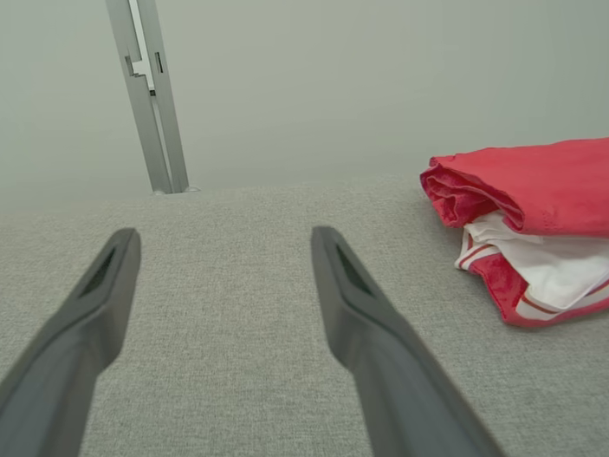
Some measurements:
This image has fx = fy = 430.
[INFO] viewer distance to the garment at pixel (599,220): 29.1 centimetres.
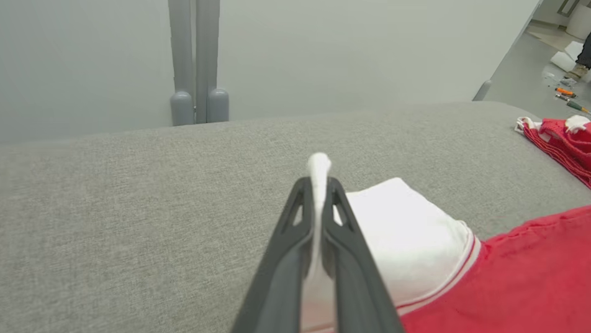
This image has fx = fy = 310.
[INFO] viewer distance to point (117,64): 50.5 centimetres.
